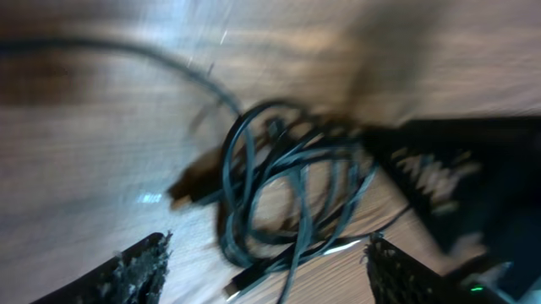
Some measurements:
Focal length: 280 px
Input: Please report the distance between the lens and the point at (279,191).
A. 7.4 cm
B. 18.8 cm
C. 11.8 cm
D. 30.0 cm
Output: B. 18.8 cm
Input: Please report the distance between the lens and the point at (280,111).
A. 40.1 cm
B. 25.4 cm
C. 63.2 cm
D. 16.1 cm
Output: D. 16.1 cm
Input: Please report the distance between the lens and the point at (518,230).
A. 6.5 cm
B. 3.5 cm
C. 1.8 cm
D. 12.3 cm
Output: D. 12.3 cm
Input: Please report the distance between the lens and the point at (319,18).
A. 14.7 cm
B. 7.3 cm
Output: A. 14.7 cm
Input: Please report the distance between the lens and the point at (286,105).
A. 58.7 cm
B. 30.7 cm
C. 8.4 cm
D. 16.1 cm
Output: D. 16.1 cm
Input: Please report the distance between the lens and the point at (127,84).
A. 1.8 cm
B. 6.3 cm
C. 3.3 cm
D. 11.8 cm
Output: D. 11.8 cm
